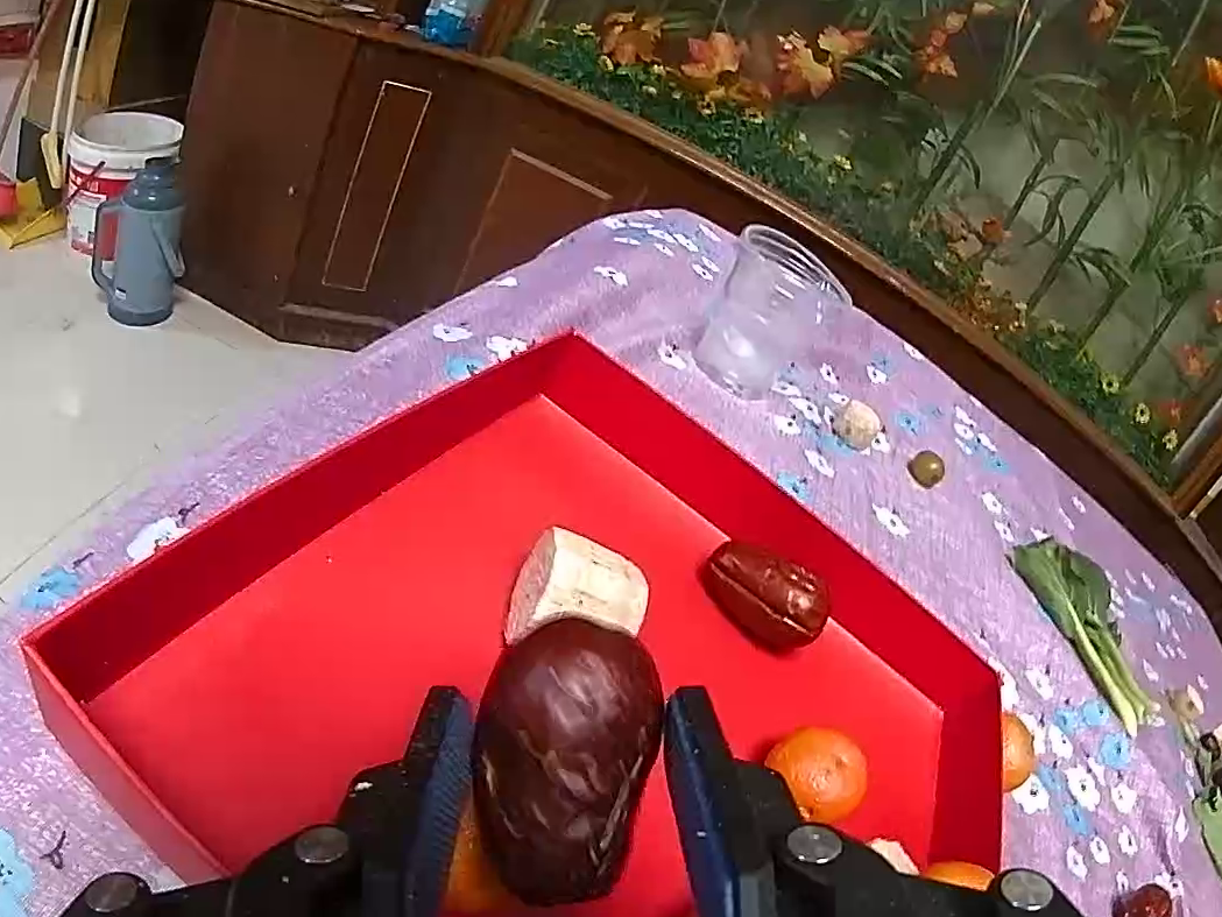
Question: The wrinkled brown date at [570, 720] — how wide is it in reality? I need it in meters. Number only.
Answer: 0.028

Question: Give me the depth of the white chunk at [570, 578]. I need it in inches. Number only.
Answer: 7.4

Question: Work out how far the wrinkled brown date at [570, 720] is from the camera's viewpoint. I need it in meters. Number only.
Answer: 0.106

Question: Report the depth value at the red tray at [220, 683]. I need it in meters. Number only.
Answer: 0.150

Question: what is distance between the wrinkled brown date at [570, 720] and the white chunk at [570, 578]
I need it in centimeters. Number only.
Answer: 8.3

